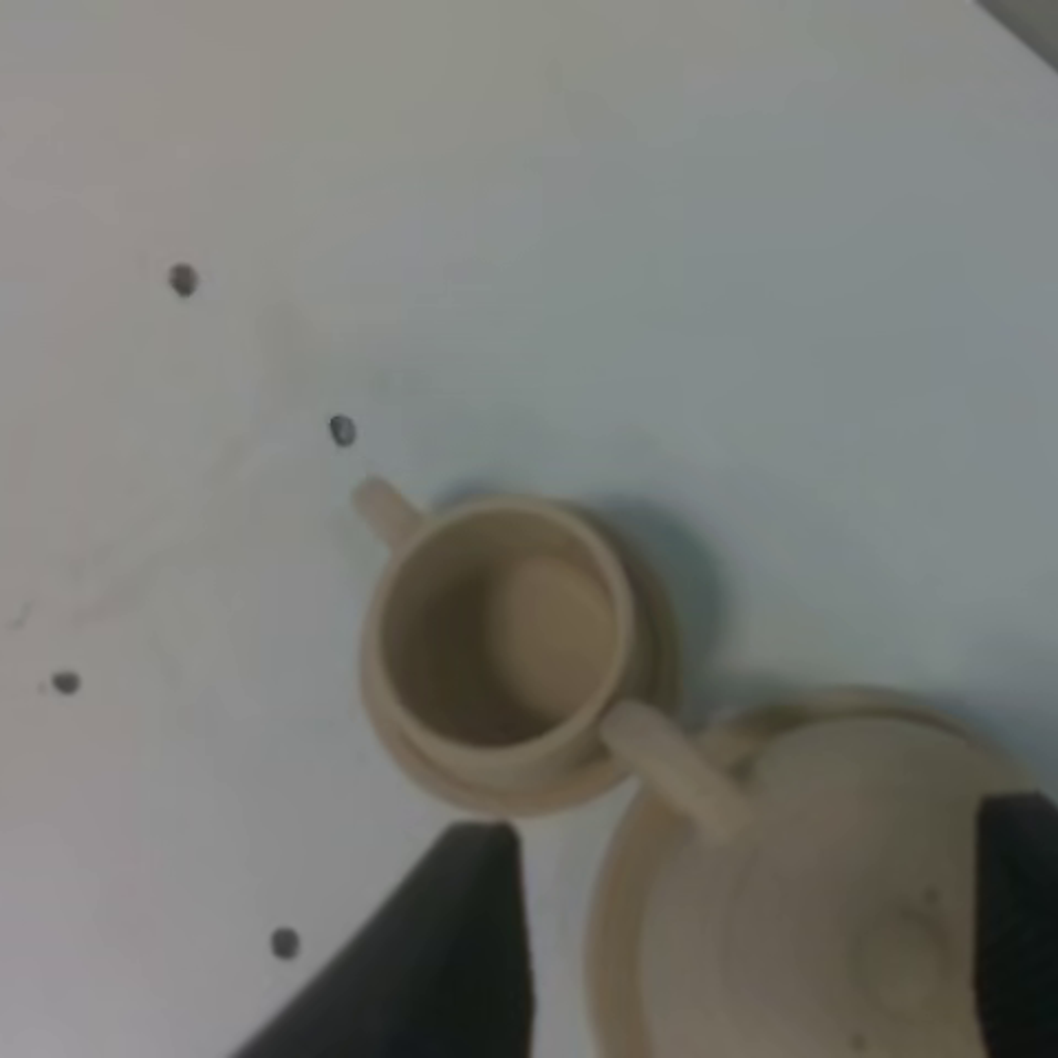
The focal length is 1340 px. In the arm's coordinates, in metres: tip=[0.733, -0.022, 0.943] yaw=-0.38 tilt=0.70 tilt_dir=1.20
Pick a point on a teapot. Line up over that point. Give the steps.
Teapot: at (838, 913)
Going straight down, the gripper lands at: (681, 912)
Offset right in the picture ≈ 0.026 m
Offset up in the picture ≈ -0.001 m
Picture right, in the arm's axes = (cos(yaw), sin(yaw)) = (cos(-0.38), sin(-0.38)) = (0.929, -0.371)
Picture up, in the arm's axes = (-sin(yaw), cos(yaw)) = (0.371, 0.929)
Move = offset right * picture right + offset up * picture up = 0.026 * (0.929, -0.371) + (-0.001) * (0.371, 0.929) = (0.024, -0.011) m
Target = tip + move = (0.733, -0.022) + (0.024, -0.011) = (0.757, -0.033) m
Distance to move = sqrt(0.024^2 + (-0.011)^2) = 0.026 m
Lined up to begin with (within 0.02 m)? 0.026 >= 0.02, so no
